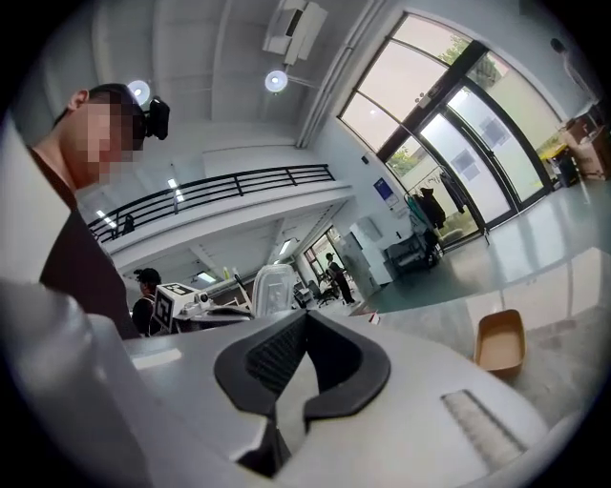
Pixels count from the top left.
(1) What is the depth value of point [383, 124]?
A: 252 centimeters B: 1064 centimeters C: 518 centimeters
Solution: A
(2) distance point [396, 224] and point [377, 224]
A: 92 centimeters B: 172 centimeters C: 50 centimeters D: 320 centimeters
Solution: C
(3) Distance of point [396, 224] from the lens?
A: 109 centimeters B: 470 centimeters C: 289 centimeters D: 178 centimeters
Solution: C
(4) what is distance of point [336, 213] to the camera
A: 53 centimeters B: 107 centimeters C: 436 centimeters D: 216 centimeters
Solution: C
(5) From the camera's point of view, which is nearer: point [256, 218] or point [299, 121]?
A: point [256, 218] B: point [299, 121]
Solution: A
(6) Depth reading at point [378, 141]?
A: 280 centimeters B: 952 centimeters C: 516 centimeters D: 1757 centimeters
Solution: A
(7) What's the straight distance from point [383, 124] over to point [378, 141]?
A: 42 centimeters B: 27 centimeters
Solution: A
